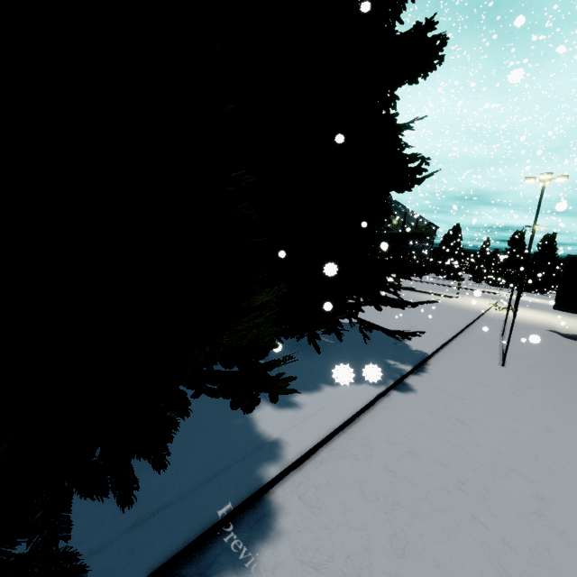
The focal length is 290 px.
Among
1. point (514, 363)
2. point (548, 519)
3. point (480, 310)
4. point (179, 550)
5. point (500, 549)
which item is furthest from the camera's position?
point (480, 310)

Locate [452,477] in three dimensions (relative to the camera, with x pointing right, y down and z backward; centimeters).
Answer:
(194, 224, -342)

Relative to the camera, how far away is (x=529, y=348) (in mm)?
10477

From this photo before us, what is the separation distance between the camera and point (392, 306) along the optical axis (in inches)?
316

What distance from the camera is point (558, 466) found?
399 cm

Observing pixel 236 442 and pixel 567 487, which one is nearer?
pixel 236 442

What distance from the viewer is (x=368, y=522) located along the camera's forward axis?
2670mm

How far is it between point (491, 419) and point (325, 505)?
3741mm

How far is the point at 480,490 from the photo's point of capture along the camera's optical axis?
3250mm

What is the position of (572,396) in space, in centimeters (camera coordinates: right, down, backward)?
(662, 252, -674)

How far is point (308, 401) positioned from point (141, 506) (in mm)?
2527

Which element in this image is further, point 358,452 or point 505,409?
point 505,409

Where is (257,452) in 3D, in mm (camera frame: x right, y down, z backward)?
(-337, 1771, -3123)

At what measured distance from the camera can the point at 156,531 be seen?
2.17 m

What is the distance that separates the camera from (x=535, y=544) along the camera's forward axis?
106 inches

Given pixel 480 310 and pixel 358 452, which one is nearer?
pixel 358 452

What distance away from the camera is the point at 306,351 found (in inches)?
262

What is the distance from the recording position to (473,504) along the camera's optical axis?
3.06 m

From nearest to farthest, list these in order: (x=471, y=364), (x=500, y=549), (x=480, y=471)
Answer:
(x=500, y=549), (x=480, y=471), (x=471, y=364)

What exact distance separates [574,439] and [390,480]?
13.2 ft

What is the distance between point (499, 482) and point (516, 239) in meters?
80.3

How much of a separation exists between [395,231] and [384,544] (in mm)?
71433

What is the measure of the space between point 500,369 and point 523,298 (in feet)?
135
